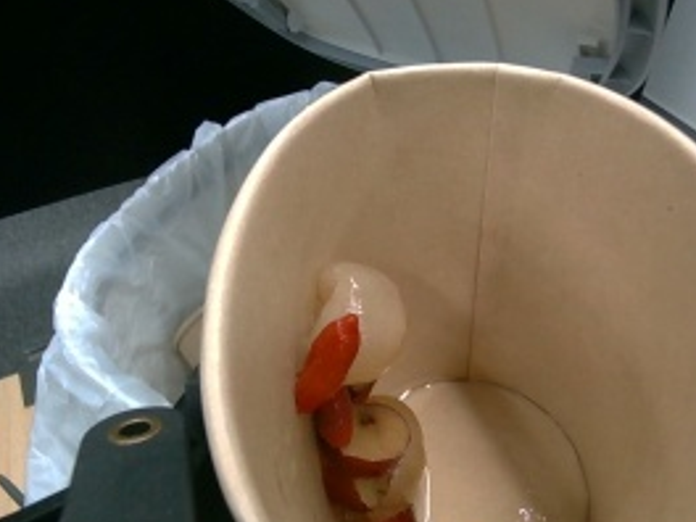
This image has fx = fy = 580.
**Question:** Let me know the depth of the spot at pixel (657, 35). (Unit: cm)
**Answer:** 16.6

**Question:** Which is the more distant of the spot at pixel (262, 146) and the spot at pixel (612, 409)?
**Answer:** spot at pixel (262, 146)

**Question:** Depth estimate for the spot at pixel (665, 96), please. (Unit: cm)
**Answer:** 162.7

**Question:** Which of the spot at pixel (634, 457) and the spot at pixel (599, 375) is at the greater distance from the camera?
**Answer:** spot at pixel (599, 375)

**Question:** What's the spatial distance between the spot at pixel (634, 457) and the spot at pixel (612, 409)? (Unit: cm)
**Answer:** 1.9

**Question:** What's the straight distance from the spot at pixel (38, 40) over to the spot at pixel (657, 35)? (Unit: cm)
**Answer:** 127.4

